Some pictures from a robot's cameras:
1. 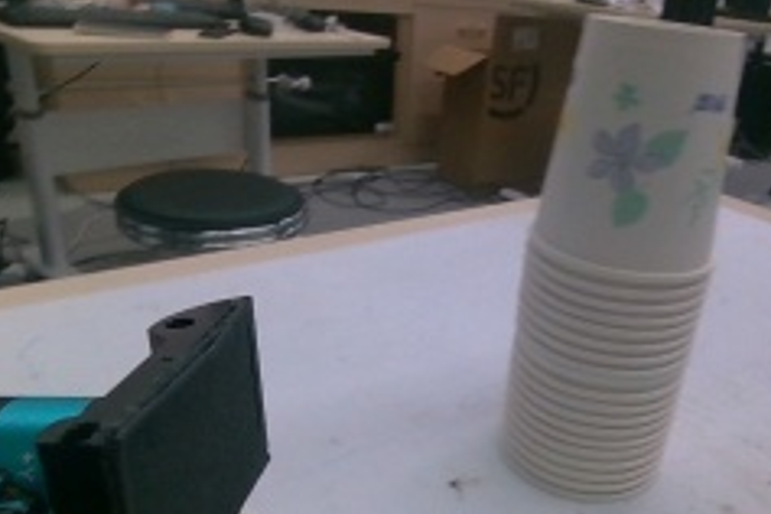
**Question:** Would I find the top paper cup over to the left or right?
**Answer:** right

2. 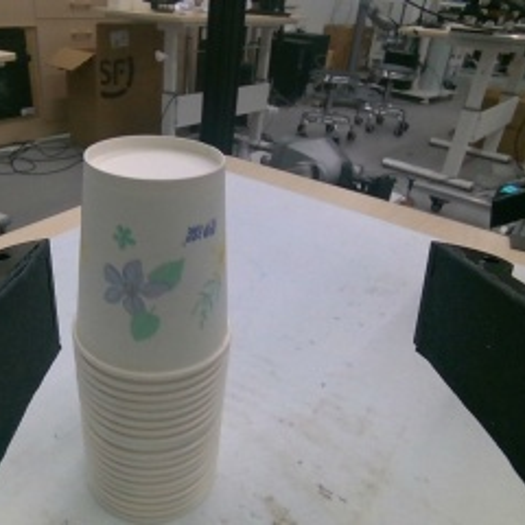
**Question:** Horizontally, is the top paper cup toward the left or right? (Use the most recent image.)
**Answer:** left

